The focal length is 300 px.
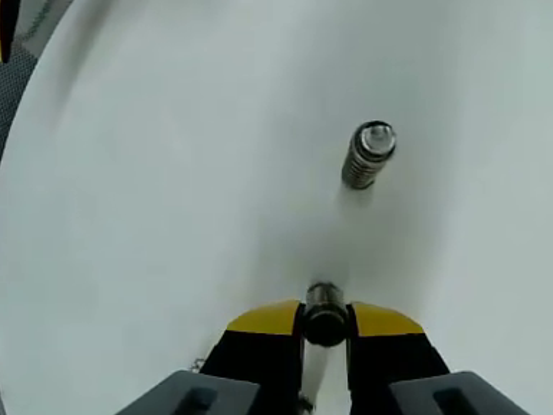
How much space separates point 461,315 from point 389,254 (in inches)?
2.14

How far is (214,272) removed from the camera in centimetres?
15.2

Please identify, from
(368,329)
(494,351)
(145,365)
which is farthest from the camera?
(145,365)

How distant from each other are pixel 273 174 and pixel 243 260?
46 mm

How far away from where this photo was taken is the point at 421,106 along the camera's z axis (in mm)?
146

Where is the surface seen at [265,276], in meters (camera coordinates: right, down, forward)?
(-0.006, 0.034, 0.149)

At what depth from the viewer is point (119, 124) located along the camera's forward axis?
0.560ft

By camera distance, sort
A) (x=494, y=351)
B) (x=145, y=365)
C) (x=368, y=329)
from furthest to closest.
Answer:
1. (x=145, y=365)
2. (x=494, y=351)
3. (x=368, y=329)

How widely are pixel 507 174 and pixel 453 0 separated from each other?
130 millimetres

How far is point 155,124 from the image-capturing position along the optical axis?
166mm

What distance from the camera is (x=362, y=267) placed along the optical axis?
5.62 inches

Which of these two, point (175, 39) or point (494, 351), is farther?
point (175, 39)

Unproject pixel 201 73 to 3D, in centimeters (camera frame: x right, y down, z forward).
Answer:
(-4.7, -7.8, 16.6)

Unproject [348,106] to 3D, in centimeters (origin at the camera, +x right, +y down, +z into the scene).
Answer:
(3.8, -5.3, 15.2)

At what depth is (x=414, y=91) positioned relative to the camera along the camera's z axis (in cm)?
14.8

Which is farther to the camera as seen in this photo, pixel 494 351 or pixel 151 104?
pixel 151 104

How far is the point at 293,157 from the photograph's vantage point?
0.153m

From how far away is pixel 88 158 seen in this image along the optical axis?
17.2 centimetres

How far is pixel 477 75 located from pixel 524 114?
0.041 metres

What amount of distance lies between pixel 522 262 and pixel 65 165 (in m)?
0.296

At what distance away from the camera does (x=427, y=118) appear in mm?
145

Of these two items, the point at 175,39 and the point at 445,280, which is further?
the point at 175,39

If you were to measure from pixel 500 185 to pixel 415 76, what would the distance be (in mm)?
80
